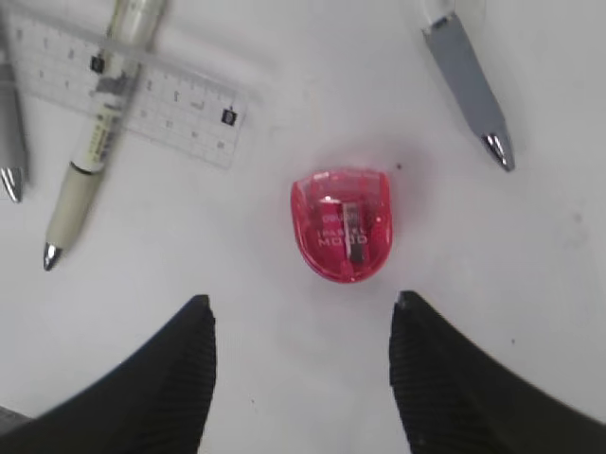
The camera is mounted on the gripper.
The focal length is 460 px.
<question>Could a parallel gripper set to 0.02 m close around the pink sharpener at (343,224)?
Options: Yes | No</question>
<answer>No</answer>
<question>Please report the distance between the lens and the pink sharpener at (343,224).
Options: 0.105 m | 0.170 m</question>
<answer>0.170 m</answer>
